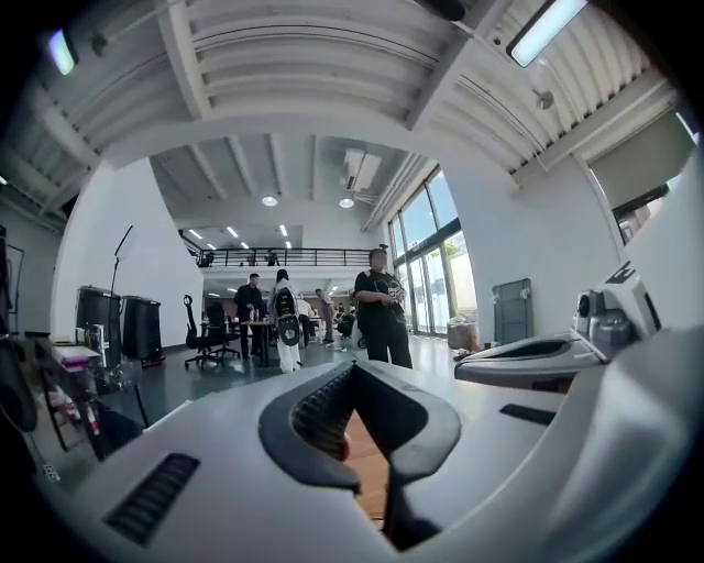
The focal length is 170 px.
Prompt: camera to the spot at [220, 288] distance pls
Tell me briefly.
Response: It's about 595cm away.

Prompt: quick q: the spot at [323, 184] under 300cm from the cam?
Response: no

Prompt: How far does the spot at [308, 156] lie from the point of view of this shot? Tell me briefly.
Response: Estimated at 481cm.

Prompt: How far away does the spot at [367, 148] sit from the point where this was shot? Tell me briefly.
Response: 419cm from the camera.

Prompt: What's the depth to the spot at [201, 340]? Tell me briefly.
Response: It's roughly 215cm from the lens.

